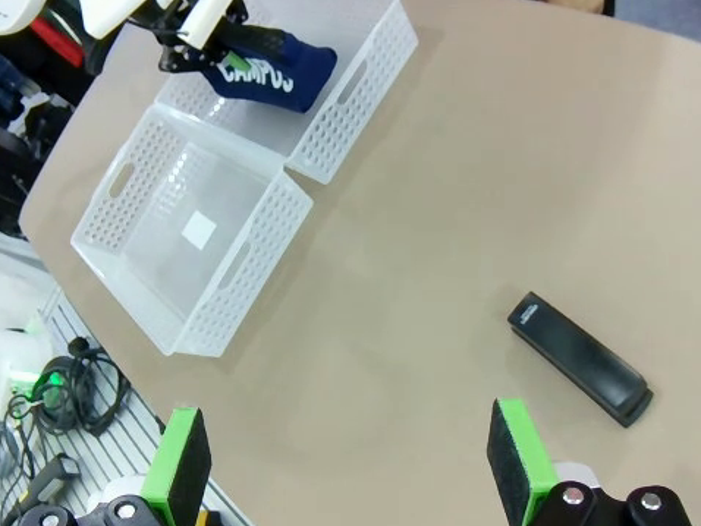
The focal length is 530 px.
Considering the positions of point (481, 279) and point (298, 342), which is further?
point (298, 342)

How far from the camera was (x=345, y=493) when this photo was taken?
426 millimetres

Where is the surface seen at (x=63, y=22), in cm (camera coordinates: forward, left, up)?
(157.4, 102.1, 86.2)

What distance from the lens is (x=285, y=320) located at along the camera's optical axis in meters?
0.516

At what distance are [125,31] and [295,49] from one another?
69.9 cm

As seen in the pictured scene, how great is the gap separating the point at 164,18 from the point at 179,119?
0.650 feet

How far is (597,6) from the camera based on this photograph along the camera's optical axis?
0.580 metres

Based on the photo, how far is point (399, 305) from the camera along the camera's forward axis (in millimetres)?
462

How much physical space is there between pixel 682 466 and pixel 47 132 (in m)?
3.183

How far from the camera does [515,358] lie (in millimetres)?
396

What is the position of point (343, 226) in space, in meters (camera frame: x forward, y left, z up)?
(0.519, 0.006, 0.036)

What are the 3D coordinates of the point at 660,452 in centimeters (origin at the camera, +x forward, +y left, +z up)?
(31.7, -22.1, -13.4)

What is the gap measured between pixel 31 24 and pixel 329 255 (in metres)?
1.721

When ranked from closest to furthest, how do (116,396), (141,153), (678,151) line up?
(678,151) → (141,153) → (116,396)

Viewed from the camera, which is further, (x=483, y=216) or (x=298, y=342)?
(x=298, y=342)

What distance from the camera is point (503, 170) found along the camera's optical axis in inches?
17.84

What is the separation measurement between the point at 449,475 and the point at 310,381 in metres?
0.157

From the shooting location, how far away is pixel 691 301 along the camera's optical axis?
0.339 meters

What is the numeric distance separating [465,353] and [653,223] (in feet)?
0.606

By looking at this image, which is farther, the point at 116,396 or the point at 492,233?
the point at 116,396

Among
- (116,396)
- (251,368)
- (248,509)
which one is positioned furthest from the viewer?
(116,396)

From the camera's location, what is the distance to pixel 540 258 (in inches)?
16.18

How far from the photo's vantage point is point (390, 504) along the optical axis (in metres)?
0.403
